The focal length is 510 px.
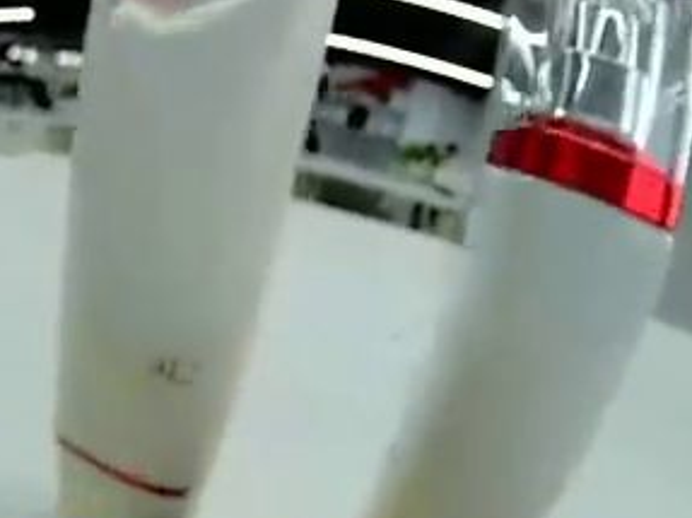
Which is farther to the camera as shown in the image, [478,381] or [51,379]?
[51,379]

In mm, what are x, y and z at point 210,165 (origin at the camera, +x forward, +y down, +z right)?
(87, -17, -23)

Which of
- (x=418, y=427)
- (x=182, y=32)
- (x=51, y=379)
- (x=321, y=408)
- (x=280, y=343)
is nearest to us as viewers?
(x=182, y=32)

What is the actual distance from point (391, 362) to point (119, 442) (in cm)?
22.0

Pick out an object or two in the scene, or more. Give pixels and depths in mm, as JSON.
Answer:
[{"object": "white tube", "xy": [177, 155], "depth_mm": 86}, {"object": "white pump bottle", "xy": [529, 369], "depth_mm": 86}]

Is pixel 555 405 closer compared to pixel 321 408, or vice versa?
pixel 555 405

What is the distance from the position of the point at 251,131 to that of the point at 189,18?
24 millimetres

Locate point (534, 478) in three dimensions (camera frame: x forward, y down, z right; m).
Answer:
(0.088, 0.040, 0.039)

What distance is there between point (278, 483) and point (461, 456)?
0.096 meters

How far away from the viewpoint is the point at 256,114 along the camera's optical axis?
0.288 ft

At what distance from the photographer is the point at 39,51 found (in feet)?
11.253

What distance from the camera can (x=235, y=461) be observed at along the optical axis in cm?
17.2

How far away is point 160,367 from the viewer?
0.094 m

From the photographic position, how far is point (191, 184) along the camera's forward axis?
87mm

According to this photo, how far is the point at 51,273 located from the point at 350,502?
0.808ft

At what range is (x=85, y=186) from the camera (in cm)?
9.3

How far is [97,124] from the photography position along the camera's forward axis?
90mm

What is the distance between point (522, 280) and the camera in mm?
87
